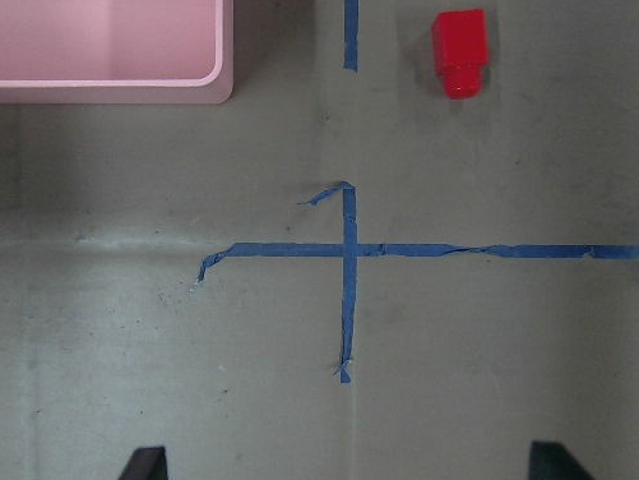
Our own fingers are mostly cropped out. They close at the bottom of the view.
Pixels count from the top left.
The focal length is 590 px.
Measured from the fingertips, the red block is 13.2in away.
